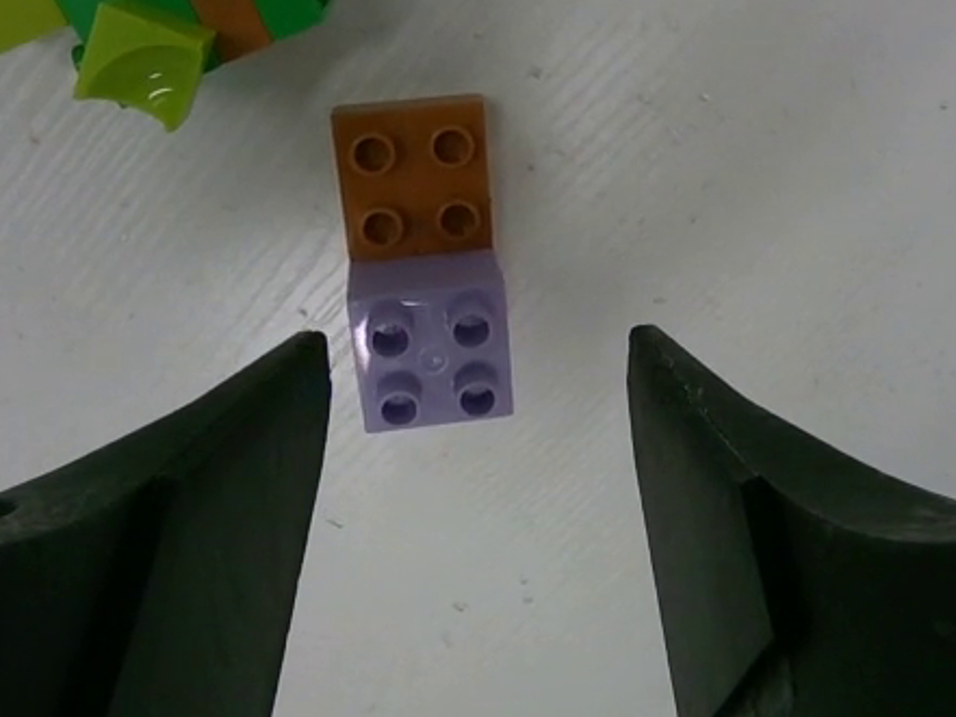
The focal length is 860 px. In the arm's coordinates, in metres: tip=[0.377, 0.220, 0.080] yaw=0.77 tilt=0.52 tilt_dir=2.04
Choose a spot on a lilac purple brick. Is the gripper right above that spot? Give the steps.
Lilac purple brick: at (434, 347)
Where the gripper would land: (461, 291)
Gap right in the picture: about -0.006 m
Gap up in the picture: about -0.011 m
Picture right, in the arm's axes = (cos(yaw), sin(yaw)) = (cos(0.77), sin(0.77)) = (0.718, 0.696)
Picture up, in the arm's axes = (-sin(yaw), cos(yaw)) = (-0.696, 0.718)
Move = gap right * picture right + gap up * picture up = -0.006 * (0.718, 0.696) + (-0.011) * (-0.696, 0.718) = (0.003, -0.012) m
New position = tip + move = (0.377, 0.220) + (0.003, -0.012) = (0.380, 0.208) m
Length of the move = sqrt(0.003^2 + (-0.012)^2) = 0.012 m
Lined up (within 0.02 m)? 0.012 < 0.02, so yes
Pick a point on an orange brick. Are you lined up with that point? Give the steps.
Orange brick: at (419, 176)
Where the gripper would land: (461, 291)
Gap right in the picture: about -0.006 m
Gap up in the picture: about 0.018 m
Picture right, in the arm's axes = (cos(yaw), sin(yaw)) = (cos(0.77), sin(0.77)) = (0.718, 0.696)
Picture up, in the arm's axes = (-sin(yaw), cos(yaw)) = (-0.696, 0.718)
Move = gap right * picture right + gap up * picture up = -0.006 * (0.718, 0.696) + 0.018 * (-0.696, 0.718) = (-0.017, 0.009) m
New position = tip + move = (0.377, 0.220) + (-0.017, 0.009) = (0.360, 0.229) m
Length of the move = sqrt((-0.017)^2 + 0.009^2) = 0.019 m
Lined up (within 0.02 m)? 0.019 < 0.02, so yes
